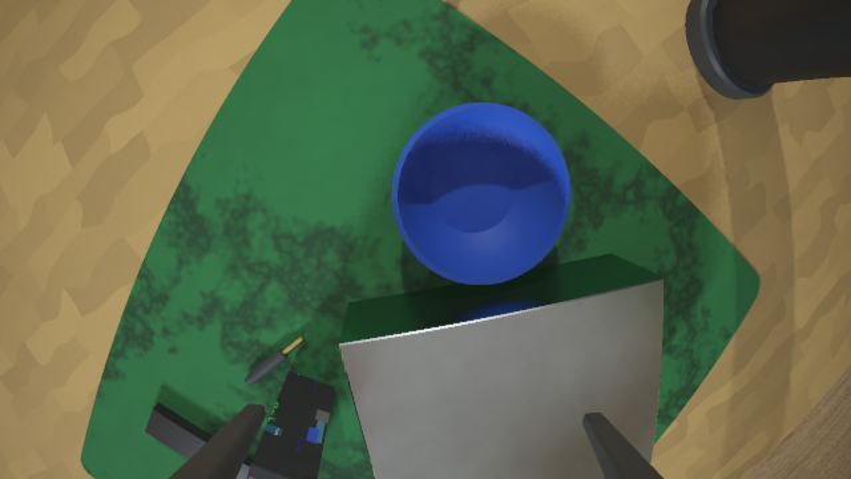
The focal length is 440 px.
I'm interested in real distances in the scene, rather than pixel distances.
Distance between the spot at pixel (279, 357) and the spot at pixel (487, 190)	0.164 m
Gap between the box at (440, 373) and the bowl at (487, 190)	0.007 m
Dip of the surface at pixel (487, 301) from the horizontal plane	90°
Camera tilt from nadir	12°
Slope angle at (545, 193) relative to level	61°
